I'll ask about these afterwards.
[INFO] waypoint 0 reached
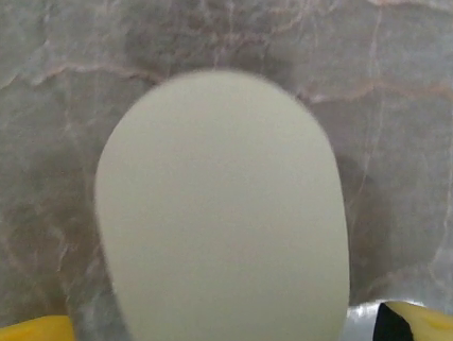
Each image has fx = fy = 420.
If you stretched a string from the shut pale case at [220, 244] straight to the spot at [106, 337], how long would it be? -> ~5.0 cm.
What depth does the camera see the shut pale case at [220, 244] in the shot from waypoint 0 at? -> ~6.9 cm.
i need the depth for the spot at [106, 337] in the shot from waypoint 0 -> ~10.0 cm.
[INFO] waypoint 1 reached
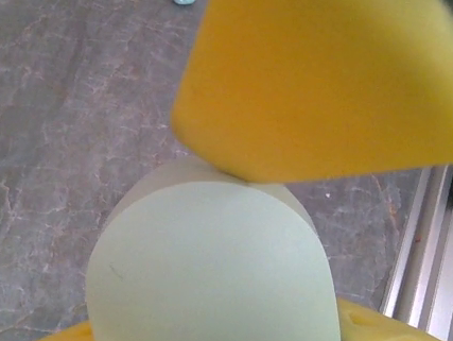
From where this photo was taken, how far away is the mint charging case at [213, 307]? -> ~6.4 cm.
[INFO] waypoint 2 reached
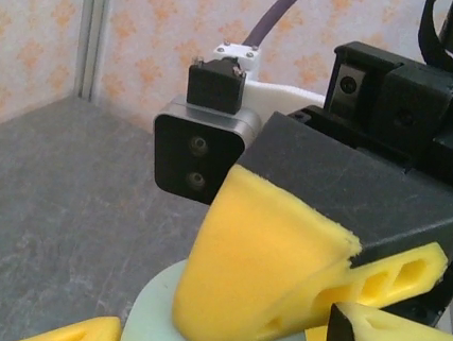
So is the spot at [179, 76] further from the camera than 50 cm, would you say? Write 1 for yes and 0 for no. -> 1
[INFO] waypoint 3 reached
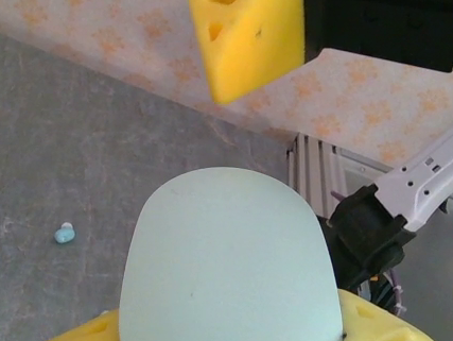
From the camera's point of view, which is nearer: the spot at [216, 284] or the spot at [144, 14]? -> The spot at [216, 284].
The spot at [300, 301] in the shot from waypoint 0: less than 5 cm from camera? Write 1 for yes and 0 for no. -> 0
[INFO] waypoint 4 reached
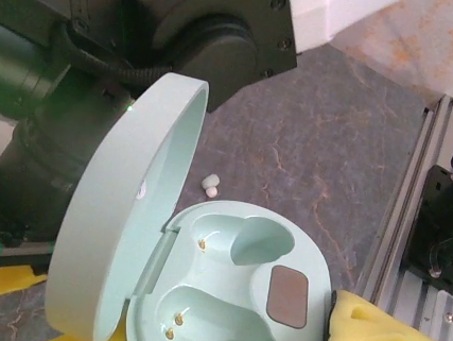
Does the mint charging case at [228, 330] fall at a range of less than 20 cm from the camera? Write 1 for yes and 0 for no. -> 1
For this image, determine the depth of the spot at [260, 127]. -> ~56.3 cm.
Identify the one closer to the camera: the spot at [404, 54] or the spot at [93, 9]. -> The spot at [93, 9].
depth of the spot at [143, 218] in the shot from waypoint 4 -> ~8.6 cm.
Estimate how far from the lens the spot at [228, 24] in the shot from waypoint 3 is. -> ~11.6 cm.
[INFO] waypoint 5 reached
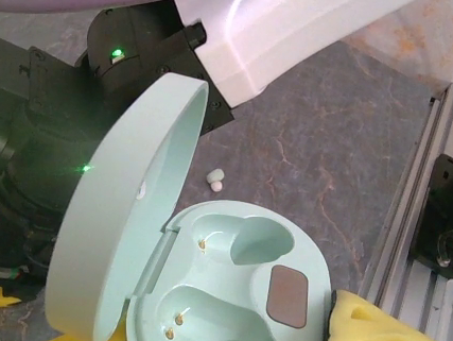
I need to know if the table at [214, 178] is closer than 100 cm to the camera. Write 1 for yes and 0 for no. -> 1
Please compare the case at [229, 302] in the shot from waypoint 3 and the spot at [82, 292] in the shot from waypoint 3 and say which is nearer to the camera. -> The case at [229, 302] in the shot from waypoint 3.
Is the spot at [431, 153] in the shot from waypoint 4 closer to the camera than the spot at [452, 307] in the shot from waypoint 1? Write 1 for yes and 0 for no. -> 0
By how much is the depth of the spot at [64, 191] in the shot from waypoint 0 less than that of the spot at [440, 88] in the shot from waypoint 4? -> 66.8 cm.
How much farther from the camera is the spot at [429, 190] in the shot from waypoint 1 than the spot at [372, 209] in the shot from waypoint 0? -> 29.6 cm.
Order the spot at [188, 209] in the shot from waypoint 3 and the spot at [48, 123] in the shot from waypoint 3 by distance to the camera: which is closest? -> The spot at [188, 209] in the shot from waypoint 3.
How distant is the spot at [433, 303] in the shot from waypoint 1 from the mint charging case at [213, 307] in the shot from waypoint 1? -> ~34.7 cm.
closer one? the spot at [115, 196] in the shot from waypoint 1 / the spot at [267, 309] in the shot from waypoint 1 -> The spot at [267, 309] in the shot from waypoint 1.
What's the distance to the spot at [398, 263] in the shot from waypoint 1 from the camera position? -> ~35.1 cm.
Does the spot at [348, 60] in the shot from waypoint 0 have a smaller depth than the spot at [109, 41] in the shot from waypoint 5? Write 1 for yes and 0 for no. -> 1
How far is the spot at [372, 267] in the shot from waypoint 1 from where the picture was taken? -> ~34.1 cm.
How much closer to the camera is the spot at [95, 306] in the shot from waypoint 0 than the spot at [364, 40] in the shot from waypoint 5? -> 68.4 cm.
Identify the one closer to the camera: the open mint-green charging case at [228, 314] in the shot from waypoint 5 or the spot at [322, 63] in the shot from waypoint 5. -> The open mint-green charging case at [228, 314] in the shot from waypoint 5.
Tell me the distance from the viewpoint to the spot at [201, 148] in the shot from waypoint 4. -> ~50.9 cm.
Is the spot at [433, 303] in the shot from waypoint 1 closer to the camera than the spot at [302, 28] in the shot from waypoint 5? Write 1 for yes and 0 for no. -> 0
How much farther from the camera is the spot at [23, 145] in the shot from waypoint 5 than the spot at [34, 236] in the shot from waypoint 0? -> 12.1 cm.
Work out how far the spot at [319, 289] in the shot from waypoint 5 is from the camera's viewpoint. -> ~9.1 cm.
